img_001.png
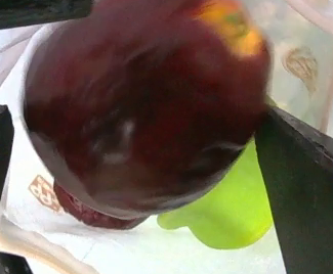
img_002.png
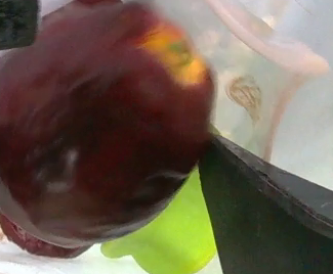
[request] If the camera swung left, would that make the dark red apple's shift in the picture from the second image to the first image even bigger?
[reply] Yes.
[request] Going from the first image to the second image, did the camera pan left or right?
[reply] Right.
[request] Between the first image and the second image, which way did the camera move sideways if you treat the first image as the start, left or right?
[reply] Right.
